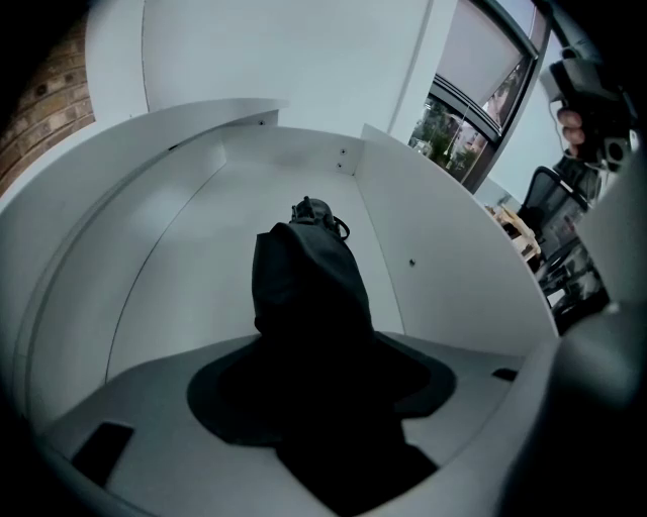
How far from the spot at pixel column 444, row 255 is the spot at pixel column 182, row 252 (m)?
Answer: 0.245m or so.
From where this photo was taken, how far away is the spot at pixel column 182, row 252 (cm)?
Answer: It's roughly 13.1cm from the lens.
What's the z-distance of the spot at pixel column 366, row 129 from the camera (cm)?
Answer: 24.6cm from the camera.
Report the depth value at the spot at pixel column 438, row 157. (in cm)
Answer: It's roughly 109.7cm from the lens.
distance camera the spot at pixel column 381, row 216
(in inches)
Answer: Roughly 7.6in from the viewpoint.
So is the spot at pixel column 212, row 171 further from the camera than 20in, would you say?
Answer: Nope
